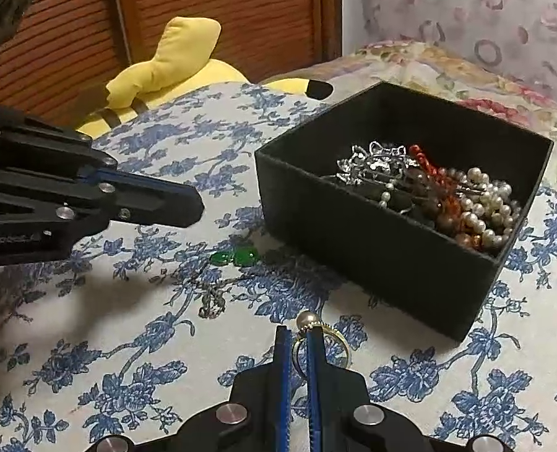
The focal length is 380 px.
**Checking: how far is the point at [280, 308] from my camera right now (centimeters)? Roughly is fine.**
Seen from the camera, the point at [280, 308] lies at a depth of 19 cm.

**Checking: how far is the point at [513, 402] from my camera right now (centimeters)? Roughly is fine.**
Seen from the camera, the point at [513, 402] lies at a depth of 13 cm.

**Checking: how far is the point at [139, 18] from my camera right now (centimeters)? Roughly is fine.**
Seen from the camera, the point at [139, 18] lies at a depth of 76 cm.

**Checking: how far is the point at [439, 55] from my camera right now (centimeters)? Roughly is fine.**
Seen from the camera, the point at [439, 55] lies at a depth of 120 cm.

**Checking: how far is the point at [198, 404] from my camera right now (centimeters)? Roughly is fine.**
Seen from the camera, the point at [198, 404] lies at a depth of 15 cm.

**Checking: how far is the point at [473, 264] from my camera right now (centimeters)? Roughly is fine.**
Seen from the camera, the point at [473, 264] lies at a depth of 13 cm.

